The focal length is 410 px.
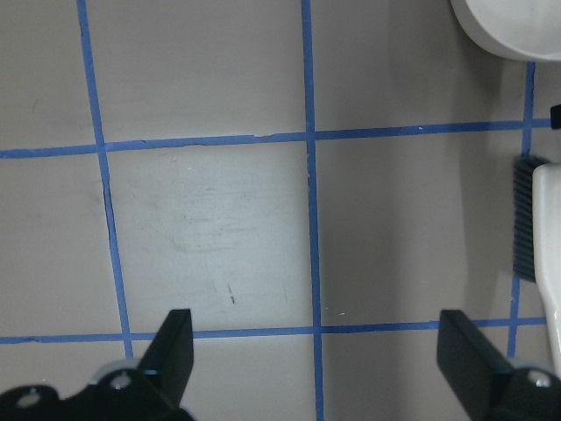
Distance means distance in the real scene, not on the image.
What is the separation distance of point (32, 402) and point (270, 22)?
1.397 ft

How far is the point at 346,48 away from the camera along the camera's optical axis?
1.452 ft

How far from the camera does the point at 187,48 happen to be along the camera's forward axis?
445mm

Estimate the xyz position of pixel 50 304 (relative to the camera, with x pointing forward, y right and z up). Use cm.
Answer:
(50.8, -29.5, -11.8)

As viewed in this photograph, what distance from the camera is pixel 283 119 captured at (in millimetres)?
459

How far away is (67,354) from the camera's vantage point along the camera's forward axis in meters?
0.52

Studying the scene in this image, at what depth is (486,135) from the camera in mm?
458

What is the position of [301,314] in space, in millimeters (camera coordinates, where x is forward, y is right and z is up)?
(504, 18, -128)

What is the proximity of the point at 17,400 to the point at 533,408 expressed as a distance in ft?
0.39

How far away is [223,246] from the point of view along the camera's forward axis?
489mm

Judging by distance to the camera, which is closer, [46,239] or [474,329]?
[474,329]

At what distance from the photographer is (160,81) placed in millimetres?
453

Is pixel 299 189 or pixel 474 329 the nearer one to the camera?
pixel 474 329

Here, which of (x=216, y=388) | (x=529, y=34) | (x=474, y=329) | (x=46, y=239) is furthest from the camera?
(x=216, y=388)

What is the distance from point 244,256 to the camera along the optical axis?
491 mm

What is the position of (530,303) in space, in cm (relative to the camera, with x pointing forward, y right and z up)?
(49.6, 29.5, -11.4)

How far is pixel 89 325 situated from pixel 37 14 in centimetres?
36.5

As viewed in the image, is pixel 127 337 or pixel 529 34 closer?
pixel 529 34

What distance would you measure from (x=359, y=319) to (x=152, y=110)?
347mm

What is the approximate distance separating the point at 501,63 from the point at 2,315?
26.07 inches

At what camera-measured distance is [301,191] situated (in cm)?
47.4

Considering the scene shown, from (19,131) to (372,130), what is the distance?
1.313 feet

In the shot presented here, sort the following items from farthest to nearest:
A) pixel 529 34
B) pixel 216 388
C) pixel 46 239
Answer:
1. pixel 216 388
2. pixel 46 239
3. pixel 529 34
